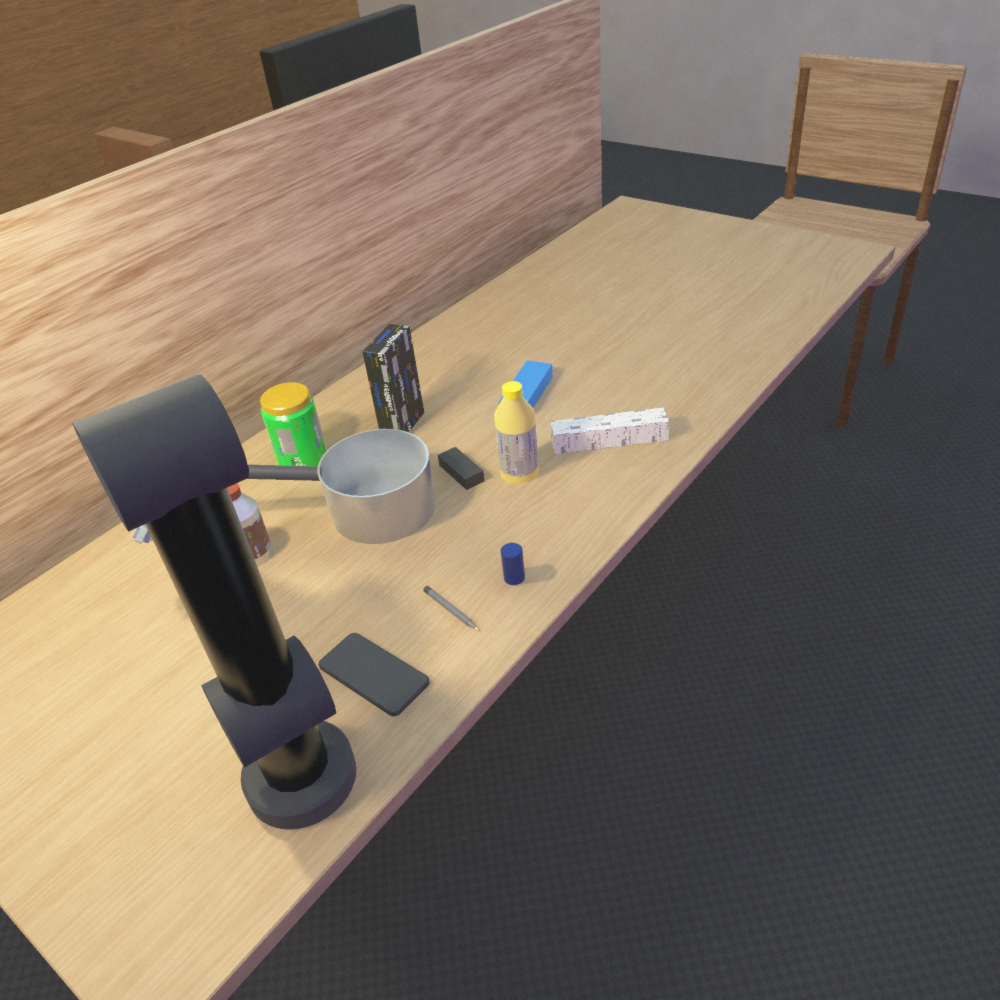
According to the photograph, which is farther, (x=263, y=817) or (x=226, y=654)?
(x=263, y=817)

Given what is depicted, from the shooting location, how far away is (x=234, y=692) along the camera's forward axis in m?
0.848

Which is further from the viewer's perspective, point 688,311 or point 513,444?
point 688,311

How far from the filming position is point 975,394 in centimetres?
252.0

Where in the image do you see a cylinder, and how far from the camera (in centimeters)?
(512,563), 118.9 centimeters

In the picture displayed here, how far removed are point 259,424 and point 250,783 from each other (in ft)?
2.777

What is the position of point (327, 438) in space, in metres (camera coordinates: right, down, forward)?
(-0.307, -0.109, 1.536)

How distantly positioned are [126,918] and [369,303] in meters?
1.221

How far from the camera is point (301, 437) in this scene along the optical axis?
1410 mm

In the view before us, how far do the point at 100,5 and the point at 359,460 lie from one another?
3.663m

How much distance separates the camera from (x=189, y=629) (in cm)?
120.6

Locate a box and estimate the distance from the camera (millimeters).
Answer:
(394,378), 1442 millimeters

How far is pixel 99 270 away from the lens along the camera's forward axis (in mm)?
1300

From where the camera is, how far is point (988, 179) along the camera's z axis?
3531mm

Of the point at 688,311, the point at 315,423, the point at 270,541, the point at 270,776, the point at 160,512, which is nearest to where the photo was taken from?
the point at 160,512

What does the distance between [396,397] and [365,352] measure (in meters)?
0.097

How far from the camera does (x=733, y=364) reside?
1.608 meters

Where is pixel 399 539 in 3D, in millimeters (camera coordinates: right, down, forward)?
(-153, 60, 1312)

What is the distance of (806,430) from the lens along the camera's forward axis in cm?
245.7
